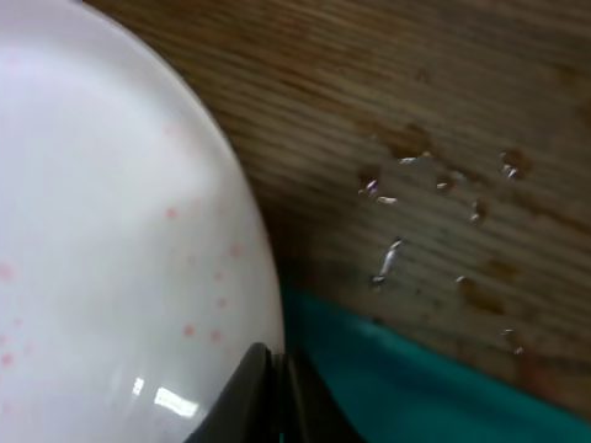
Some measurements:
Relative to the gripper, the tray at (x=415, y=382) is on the right.
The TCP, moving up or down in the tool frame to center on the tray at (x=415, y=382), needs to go 0.023 metres down.
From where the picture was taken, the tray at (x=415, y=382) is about 0.119 metres away.
